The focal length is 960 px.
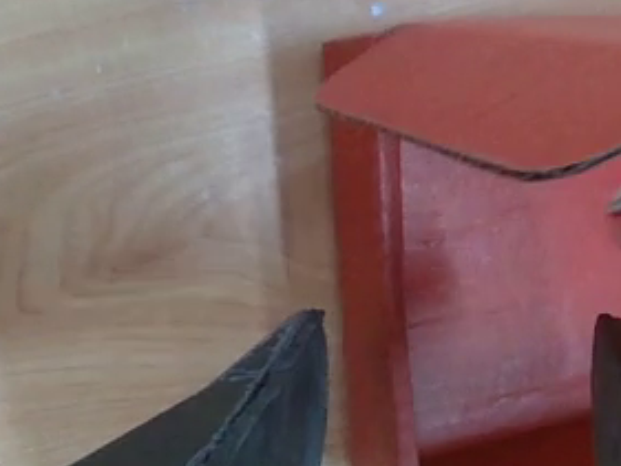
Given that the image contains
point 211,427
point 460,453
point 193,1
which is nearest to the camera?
point 211,427

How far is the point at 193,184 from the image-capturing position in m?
0.159

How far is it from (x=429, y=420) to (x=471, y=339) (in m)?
0.017

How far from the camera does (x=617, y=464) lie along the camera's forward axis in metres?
0.117

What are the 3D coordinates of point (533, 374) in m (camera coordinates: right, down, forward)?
(0.044, 0.028, 0.182)

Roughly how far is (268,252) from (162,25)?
41mm

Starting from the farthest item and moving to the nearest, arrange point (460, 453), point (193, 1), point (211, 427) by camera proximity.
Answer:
point (460, 453) → point (193, 1) → point (211, 427)

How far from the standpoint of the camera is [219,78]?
0.158m

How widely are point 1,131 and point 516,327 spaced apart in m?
0.095

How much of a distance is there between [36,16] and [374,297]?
6.6 centimetres

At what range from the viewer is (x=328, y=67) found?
0.162m

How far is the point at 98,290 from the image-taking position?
0.158 m

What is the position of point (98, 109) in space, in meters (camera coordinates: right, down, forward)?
(-0.032, -0.019, 0.153)

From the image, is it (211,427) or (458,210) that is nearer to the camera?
(211,427)

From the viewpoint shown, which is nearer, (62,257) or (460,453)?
(62,257)

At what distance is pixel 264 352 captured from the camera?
0.417ft

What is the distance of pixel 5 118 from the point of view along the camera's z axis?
15.0 cm

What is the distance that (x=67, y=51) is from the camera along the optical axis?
0.151m

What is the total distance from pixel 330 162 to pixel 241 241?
20 millimetres

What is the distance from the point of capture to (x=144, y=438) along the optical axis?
99 millimetres

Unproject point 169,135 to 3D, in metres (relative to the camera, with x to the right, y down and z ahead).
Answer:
(-0.022, -0.015, 0.157)

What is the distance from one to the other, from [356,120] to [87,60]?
0.042m

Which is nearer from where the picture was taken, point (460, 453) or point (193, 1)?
point (193, 1)
